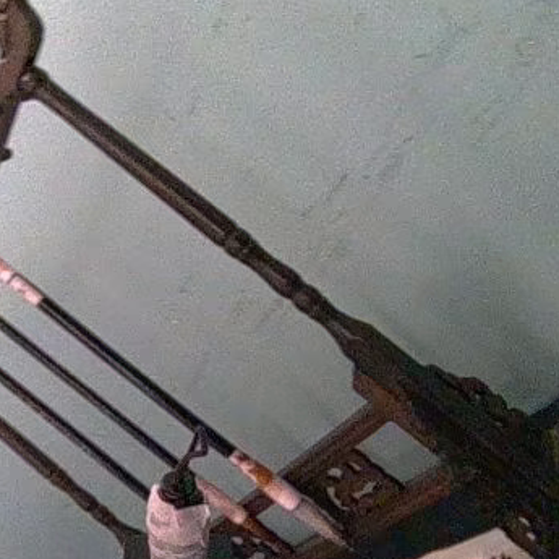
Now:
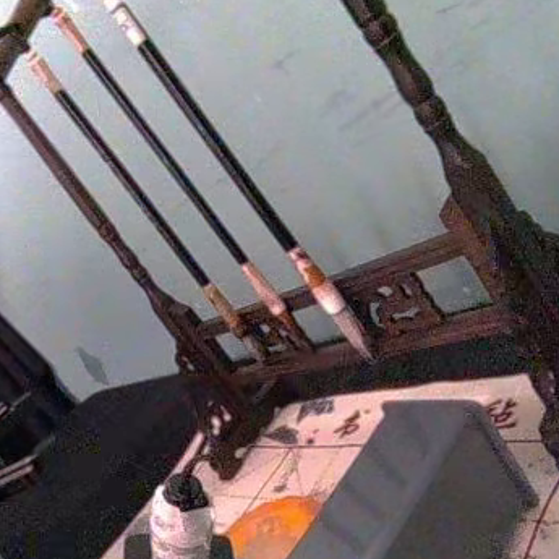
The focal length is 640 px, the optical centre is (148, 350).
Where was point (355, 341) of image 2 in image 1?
[325, 531]
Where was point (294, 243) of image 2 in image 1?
[232, 448]
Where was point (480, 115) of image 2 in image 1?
[370, 290]
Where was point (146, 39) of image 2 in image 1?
[44, 297]
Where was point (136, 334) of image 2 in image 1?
out of view
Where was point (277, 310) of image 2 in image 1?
[240, 518]
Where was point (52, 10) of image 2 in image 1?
out of view
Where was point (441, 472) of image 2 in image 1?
out of view
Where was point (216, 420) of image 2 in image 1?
out of view
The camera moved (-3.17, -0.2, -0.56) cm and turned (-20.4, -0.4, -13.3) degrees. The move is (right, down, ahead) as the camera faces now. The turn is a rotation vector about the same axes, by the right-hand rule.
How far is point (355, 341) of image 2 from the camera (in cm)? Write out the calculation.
Match in image 1: (325, 531)
Lens distortion: small
Corrected for the turn = (325, 531) rotated by (20.4, 0.4, 13.3) degrees = (303, 335)
Shift in x = 303 - 355 = -52 px
Pixels from centre = 303 - 148 = 155 px
Depth = (focal length * move right - pixels from centre * move ahead) / shift = (640 * (-3.17) - 155 * (-0.56)) / (-52) = (-2028.8 - (-86.8)) / (-52) = -1942 / (-52) = 37.3 cm
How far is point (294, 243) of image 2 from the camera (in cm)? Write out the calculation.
Match in image 1: (232, 448)
Lens distortion: small
Corrected for the turn = (232, 448) rotated by (20.4, 0.4, 13.3) degrees = (239, 237)
Shift in x = 239 - 294 = -55 px
Pixels from centre = 239 - 148 = 91 px
Depth = (focal length * move right - pixels from centre * move ahead) / shift = (640 * (-3.17) - 91 * (-0.56)) / (-55) = (-2028.8 - (-50.96)) / (-55) = -1977.84 / (-55) = 36.0 cm
